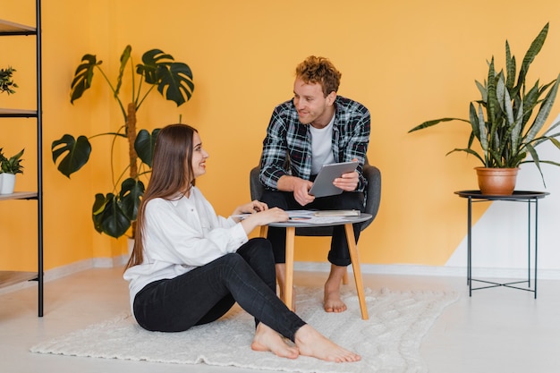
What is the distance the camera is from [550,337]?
3059 mm

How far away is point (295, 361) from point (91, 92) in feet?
9.42

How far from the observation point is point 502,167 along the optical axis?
3.97 metres

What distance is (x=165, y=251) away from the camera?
287 centimetres

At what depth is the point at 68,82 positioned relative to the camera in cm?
462

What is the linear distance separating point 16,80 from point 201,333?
1.94 metres

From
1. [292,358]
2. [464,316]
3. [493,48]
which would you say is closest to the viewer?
[292,358]

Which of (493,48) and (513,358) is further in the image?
(493,48)

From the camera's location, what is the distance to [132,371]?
258 centimetres

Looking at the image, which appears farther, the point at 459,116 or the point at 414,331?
the point at 459,116

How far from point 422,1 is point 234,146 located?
4.79 ft

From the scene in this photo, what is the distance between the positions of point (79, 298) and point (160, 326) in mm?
1065

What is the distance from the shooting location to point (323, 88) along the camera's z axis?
342cm

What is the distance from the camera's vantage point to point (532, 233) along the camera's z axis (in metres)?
4.43

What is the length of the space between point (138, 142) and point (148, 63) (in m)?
0.56

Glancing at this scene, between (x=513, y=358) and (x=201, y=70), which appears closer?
(x=513, y=358)

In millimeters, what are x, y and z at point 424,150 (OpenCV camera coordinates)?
(872, -216, 4555)

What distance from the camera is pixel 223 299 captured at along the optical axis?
9.80 ft

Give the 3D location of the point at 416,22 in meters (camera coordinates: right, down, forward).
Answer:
(0.82, -0.98, 4.52)

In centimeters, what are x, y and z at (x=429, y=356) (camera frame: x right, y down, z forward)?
(55, 62, 275)

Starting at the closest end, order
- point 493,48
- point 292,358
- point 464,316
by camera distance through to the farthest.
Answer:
1. point 292,358
2. point 464,316
3. point 493,48

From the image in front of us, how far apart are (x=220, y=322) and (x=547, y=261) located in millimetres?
2186

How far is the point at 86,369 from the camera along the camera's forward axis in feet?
8.54
